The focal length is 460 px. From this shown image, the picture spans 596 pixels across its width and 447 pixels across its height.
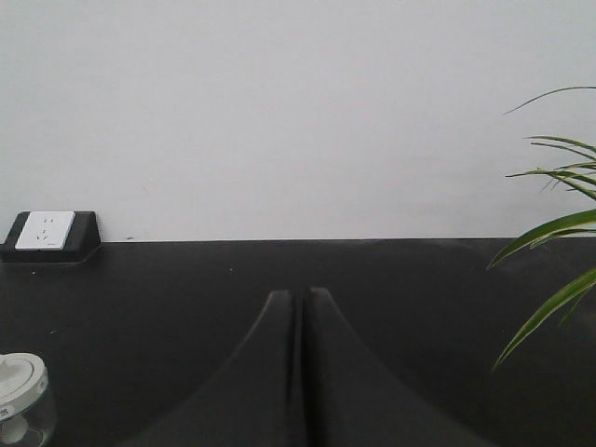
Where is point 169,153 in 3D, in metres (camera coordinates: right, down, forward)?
(-0.243, -0.104, 0.870)

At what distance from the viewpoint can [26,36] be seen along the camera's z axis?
0.793 meters

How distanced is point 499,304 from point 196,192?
0.569 metres

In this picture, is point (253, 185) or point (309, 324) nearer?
point (309, 324)

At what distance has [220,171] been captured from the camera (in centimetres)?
88.3

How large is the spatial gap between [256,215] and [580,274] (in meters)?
0.589

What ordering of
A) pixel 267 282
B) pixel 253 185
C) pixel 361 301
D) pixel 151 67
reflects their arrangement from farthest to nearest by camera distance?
pixel 253 185 > pixel 151 67 > pixel 267 282 > pixel 361 301

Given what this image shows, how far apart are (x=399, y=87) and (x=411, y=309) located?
15.74 inches

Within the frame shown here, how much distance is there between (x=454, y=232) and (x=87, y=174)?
0.739 meters

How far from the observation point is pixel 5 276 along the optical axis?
0.801 meters

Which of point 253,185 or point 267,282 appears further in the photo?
point 253,185

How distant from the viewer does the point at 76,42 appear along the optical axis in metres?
0.795

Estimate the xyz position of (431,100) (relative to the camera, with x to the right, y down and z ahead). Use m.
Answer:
(0.244, -0.198, 0.844)

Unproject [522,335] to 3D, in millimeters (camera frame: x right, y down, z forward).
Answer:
(244, 139, 501)

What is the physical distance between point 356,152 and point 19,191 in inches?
25.93

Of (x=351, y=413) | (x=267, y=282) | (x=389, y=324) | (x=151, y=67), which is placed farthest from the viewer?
(x=151, y=67)

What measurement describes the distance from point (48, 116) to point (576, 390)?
36.11 inches

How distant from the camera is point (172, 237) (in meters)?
0.928

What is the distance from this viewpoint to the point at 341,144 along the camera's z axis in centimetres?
86.9

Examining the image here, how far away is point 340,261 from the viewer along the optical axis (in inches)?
32.75

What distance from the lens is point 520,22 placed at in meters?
0.795

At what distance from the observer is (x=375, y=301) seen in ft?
2.314

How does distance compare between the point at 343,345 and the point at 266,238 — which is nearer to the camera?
the point at 343,345
